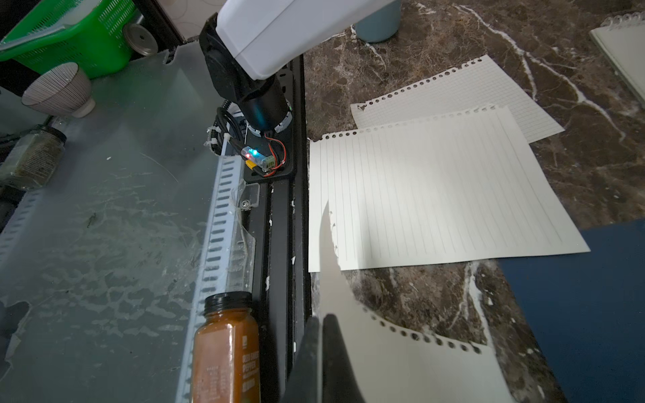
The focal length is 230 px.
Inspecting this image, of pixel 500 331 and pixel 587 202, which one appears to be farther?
pixel 587 202

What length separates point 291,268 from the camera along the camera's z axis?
0.814 ft

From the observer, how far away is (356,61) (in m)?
0.37

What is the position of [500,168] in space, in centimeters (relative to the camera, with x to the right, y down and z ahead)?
(19.7, -3.2, 24.8)

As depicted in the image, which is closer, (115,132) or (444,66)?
(444,66)

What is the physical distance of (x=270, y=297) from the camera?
235mm

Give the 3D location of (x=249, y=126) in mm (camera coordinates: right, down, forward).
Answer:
(-104, -100, 329)

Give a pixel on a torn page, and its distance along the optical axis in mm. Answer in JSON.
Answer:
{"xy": [402, 356], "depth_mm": 192}

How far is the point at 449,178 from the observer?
0.25 meters

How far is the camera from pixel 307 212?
0.906ft

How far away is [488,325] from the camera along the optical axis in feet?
0.63

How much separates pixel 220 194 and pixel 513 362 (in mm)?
339

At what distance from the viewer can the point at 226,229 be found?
278mm

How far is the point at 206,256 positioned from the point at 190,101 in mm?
286

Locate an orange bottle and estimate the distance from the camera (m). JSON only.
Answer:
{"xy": [227, 351], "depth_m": 0.178}

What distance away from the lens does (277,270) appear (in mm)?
246

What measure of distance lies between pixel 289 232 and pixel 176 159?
0.23m

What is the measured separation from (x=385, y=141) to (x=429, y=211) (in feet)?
0.33

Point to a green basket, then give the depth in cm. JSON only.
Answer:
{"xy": [69, 34], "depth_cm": 40.4}

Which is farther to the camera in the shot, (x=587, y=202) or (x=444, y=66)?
(x=444, y=66)
